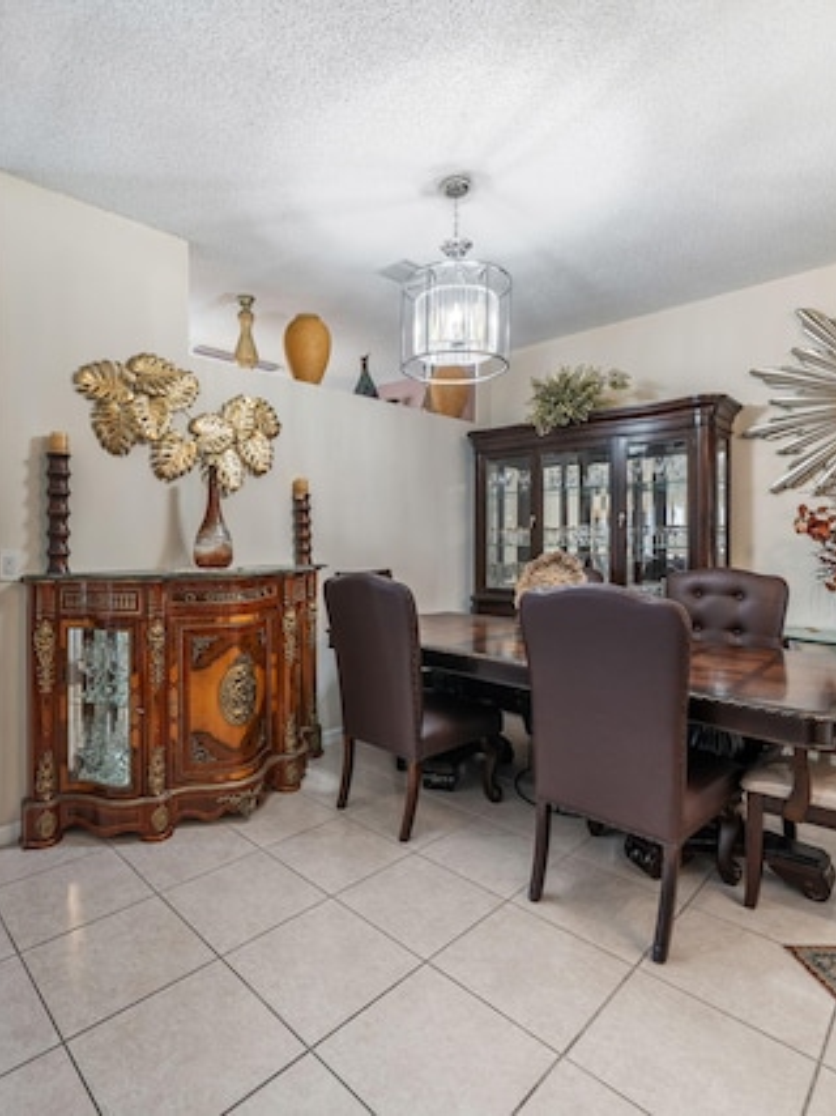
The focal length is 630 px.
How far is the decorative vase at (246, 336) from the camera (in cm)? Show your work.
Edge pixels: (241, 293), (247, 368)
True span ≈ 40.3 cm
Span in the image = √((247 − 241)² + (368 − 293)²) = 75 px
Depth = focal length × true span / span in the image = 630 × 40.3 / 75 = 338.5 cm
